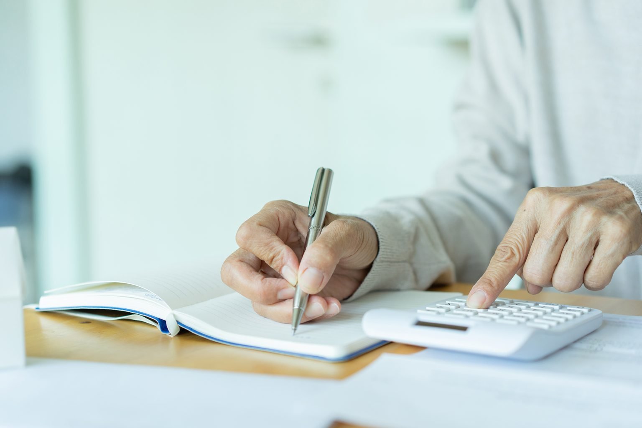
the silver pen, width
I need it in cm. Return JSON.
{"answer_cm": 1}
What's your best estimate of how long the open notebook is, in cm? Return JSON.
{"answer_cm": 32}
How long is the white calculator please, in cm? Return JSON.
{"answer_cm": 16}
